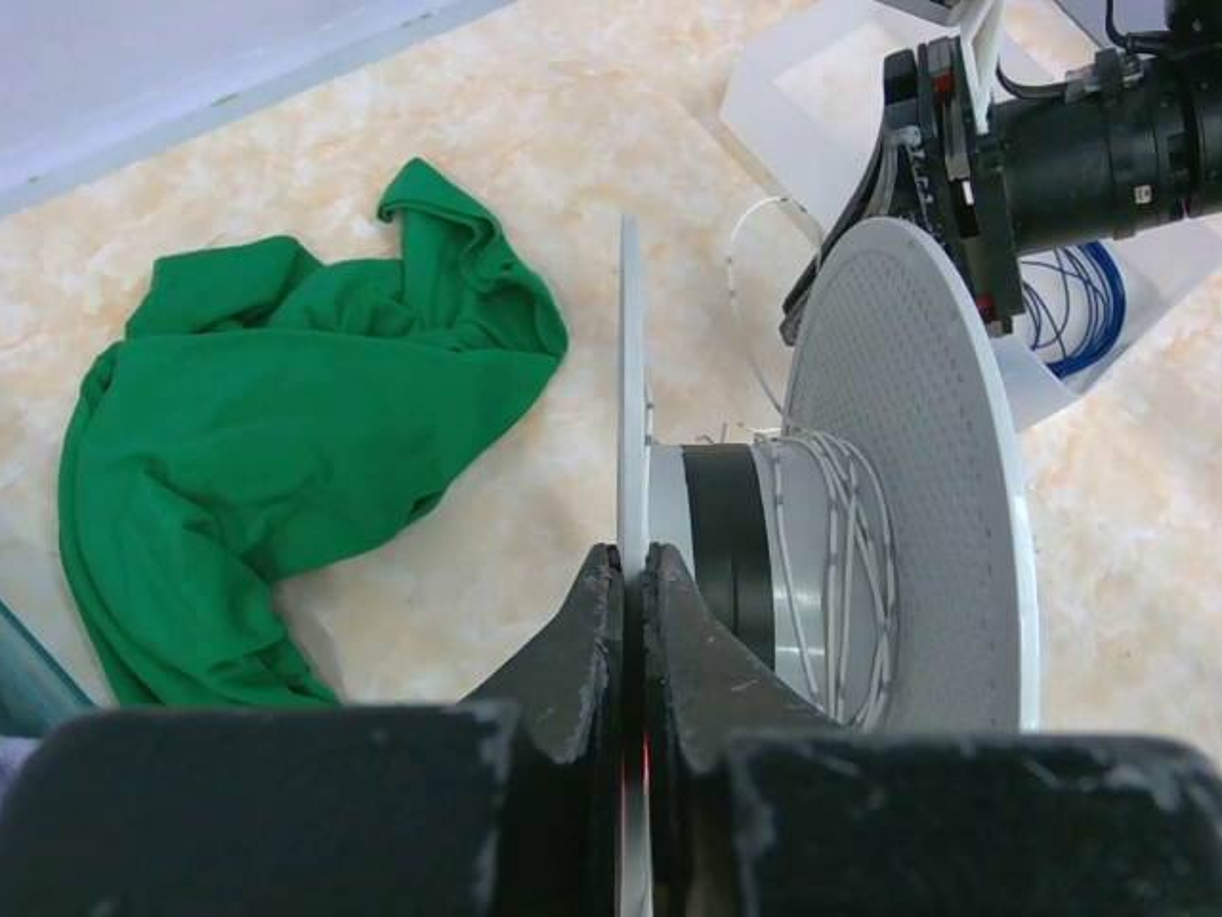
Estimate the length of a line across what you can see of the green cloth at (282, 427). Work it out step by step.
True span ≈ 30.0 cm
Opposite edges: (112, 683), (445, 182)
Span in the image = √((445 - 112)² + (683 - 182)²) = 602 px
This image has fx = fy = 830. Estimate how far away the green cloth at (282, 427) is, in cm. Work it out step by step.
Depth = focal length · true span / span in the image = 830 · 30.0 / 602 = 41.4 cm
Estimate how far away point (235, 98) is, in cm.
49.9
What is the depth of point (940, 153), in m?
0.275
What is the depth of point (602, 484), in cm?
45.5
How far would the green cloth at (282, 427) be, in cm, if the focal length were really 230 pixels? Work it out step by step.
Depth = focal length · true span / span in the image = 230 · 30.0 / 602 = 11.5 cm
